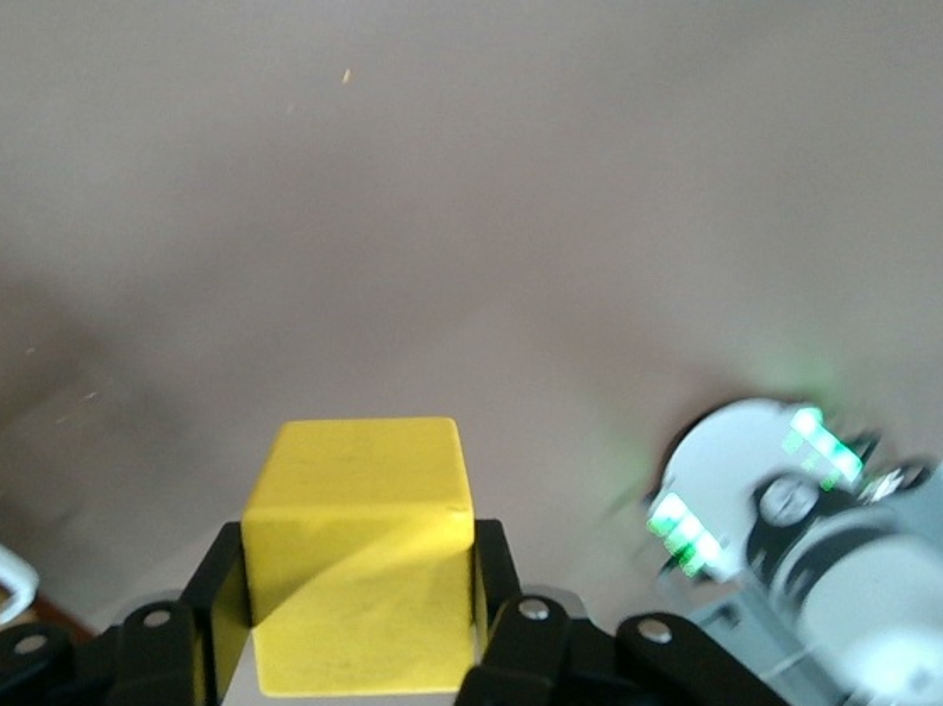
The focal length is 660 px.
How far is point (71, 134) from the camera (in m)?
0.43
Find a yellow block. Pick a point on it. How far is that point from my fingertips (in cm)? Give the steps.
Where the fingertips would meet: pixel (362, 552), depth ~ 16.4 cm
Yellow block: pixel (358, 518), depth ~ 13.6 cm
Ahead = object depth - fingertip depth = 13.6 - 16.4 = -2.8 cm
Right of the fingertips ~ 0.1 cm
Down from the fingertips ~ -1.7 cm
Straight-line distance = sqrt(ahead**2 + right**2 + down**2) = sqrt((-2.8)**2 + 0.1**2 + (-1.7)**2) = 3.3 cm
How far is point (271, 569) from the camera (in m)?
0.14
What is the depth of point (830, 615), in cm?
46.8
